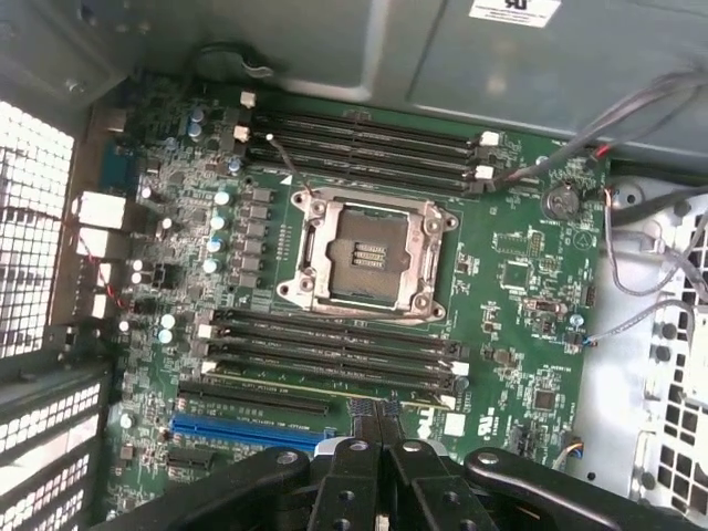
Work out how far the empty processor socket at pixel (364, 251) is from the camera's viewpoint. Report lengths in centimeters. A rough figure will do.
Looks like 27 centimeters.
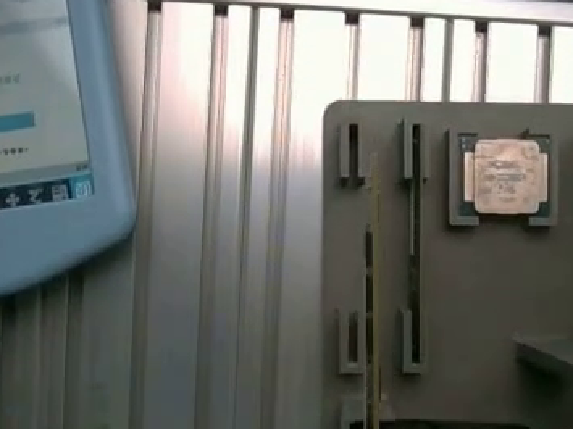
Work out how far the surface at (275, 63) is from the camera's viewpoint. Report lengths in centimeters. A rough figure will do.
Looks like 40 centimeters.
